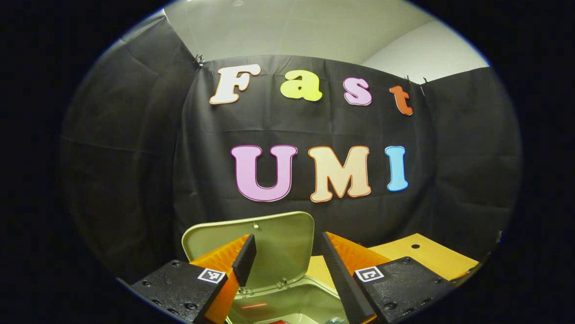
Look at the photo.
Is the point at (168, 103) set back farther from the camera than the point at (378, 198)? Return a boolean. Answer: false
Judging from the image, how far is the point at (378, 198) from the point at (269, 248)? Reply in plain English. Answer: Close to 74.3cm.
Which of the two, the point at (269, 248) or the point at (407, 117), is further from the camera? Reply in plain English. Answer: Probably the point at (407, 117).
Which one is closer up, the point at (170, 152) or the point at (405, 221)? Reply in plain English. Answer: Should be the point at (170, 152).
